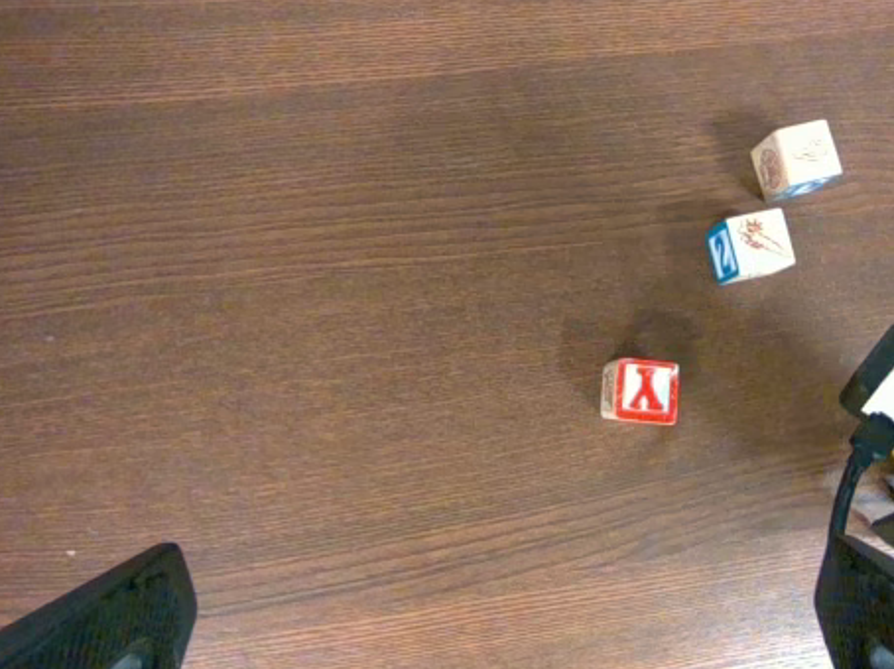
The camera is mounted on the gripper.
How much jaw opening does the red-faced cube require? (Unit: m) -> 0.035 metres
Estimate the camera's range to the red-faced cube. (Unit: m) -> 0.312 metres
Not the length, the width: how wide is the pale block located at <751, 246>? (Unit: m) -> 0.038 metres
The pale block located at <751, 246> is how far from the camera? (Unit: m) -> 0.323 metres
